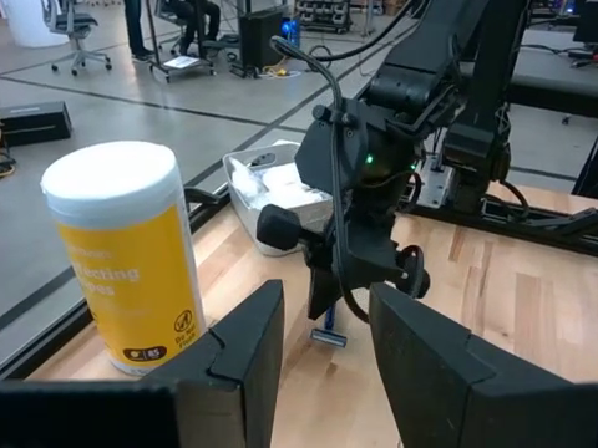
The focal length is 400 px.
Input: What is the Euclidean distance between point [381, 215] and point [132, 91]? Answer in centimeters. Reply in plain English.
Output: From point [381, 215] to point [132, 91] it is 408 cm.
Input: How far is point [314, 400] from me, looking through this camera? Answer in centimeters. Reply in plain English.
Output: From the viewpoint of this photo, point [314, 400] is 39 cm away.
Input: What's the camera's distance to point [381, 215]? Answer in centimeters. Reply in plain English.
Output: From the viewpoint of this photo, point [381, 215] is 39 cm away.
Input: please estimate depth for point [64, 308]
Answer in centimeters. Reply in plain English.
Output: Seen from the camera, point [64, 308] lies at a depth of 160 cm.
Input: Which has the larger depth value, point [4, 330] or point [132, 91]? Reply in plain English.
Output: Comparing point [4, 330] with point [132, 91], the object at greater depth is point [132, 91].
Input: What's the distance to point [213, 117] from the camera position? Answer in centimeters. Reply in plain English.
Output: Relative to the camera, point [213, 117] sits at a depth of 337 cm.
